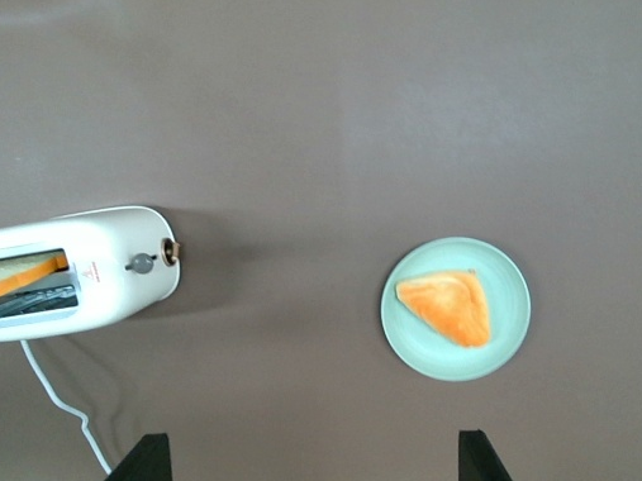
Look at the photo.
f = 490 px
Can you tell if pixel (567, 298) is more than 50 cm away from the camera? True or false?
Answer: True.
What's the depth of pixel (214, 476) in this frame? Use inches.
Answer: Close to 29.6 in.
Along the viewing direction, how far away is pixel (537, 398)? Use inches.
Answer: It's 26.5 in away.
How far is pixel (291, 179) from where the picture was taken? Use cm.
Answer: Its depth is about 67.2 cm.
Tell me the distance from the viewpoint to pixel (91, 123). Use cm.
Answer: Somewhere near 69.4 cm.
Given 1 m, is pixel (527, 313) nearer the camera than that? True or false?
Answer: True.
